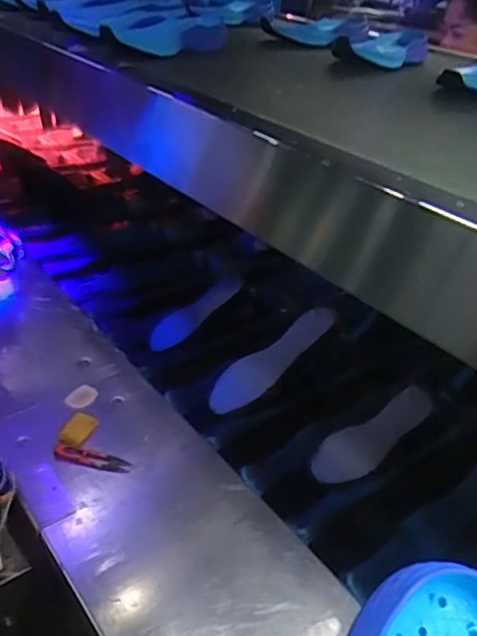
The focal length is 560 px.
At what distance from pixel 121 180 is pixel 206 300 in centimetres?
81.2

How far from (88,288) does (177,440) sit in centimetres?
53.3

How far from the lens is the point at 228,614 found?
1.838 ft

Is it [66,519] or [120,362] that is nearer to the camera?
[66,519]

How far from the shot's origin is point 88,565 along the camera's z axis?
0.60 metres

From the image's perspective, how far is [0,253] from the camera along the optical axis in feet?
3.29

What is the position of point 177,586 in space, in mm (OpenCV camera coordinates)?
(-65, 286, 579)

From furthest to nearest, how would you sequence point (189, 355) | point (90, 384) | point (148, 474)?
point (189, 355)
point (90, 384)
point (148, 474)

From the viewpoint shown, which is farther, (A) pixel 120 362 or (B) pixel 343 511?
(A) pixel 120 362

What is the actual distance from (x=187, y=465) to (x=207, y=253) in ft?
2.46

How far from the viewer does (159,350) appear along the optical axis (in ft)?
3.37

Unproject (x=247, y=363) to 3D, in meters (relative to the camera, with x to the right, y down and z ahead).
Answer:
(0.014, 0.078, 0.934)

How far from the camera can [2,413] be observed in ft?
2.54

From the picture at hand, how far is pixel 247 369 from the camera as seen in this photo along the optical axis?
932 mm

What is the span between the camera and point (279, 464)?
0.81 m

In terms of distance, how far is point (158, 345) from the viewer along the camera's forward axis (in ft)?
3.36

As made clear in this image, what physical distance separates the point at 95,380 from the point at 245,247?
63.7cm

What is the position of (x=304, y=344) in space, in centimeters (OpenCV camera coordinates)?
(11.0, 4.6, 94.2)

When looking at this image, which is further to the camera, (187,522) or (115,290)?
(115,290)

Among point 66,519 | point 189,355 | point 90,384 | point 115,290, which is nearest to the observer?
point 66,519

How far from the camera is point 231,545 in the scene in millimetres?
627

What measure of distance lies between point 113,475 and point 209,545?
0.16 meters

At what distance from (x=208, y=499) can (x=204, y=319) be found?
425 mm
